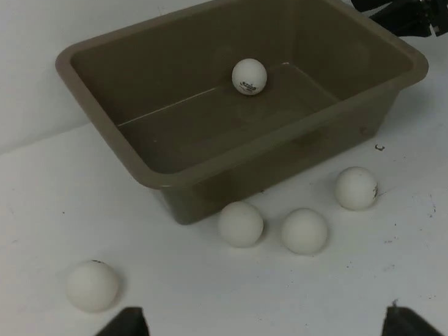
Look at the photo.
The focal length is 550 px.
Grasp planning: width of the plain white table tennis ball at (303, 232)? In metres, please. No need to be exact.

0.04 m

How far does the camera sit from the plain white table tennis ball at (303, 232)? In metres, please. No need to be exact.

0.47 m

